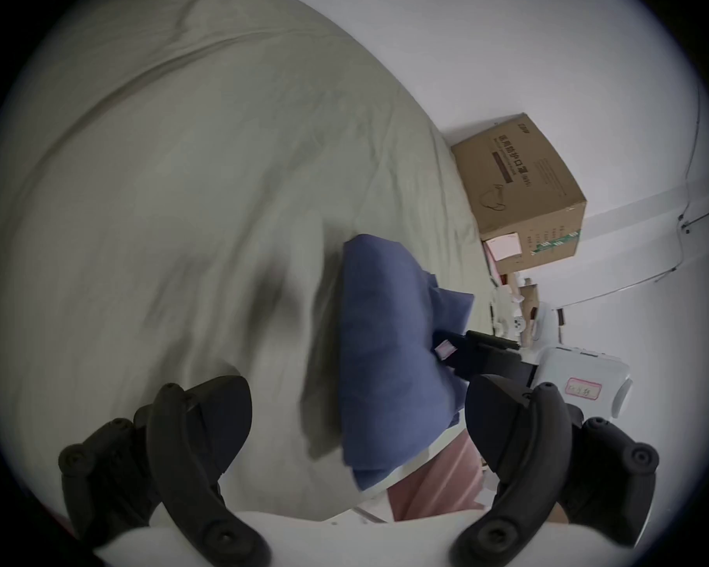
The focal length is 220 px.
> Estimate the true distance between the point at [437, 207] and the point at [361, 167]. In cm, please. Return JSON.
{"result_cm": 23.4}
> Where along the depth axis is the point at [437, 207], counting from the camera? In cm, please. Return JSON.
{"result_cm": 40.8}
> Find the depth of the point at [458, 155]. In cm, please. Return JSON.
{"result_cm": 95.5}
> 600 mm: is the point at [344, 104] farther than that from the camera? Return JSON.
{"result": false}
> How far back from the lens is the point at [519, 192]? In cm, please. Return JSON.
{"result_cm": 69.2}
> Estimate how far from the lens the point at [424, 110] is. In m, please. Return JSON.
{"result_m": 0.819}
